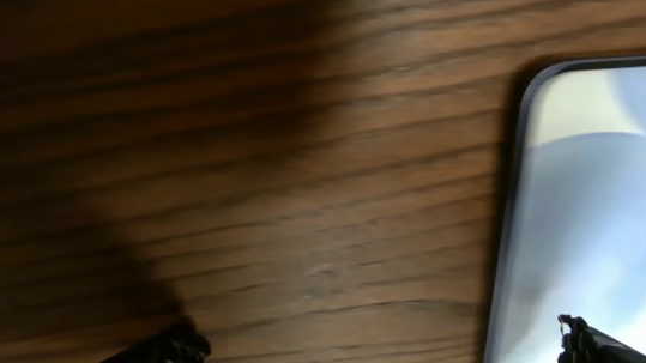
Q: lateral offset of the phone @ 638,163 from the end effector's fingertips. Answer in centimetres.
6.6 centimetres to the right
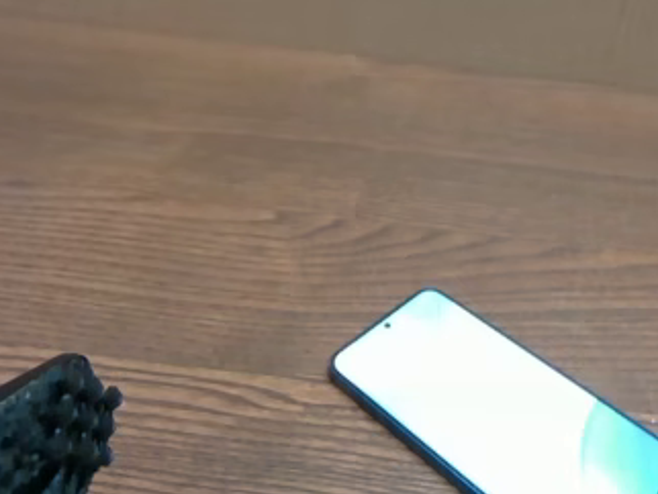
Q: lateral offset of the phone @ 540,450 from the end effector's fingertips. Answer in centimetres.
4.8 centimetres to the right
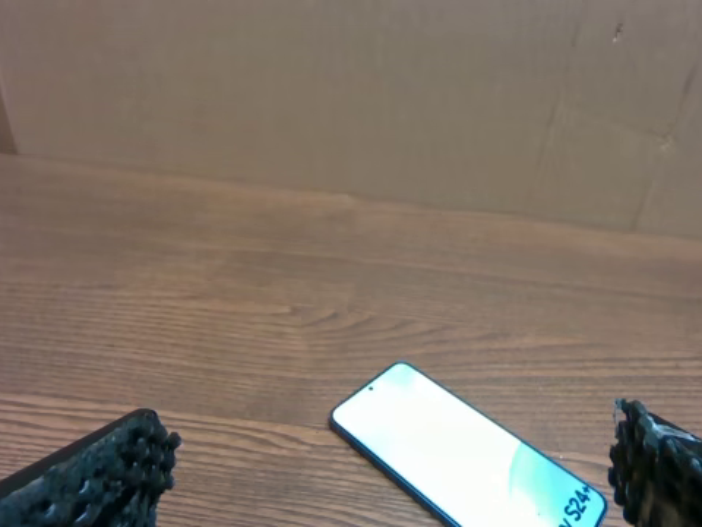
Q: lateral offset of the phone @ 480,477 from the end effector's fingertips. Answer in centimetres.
4.8 centimetres to the right
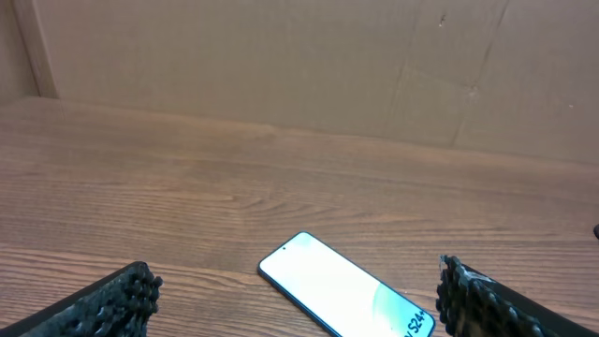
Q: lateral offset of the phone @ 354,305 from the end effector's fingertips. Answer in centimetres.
4.8 centimetres to the right
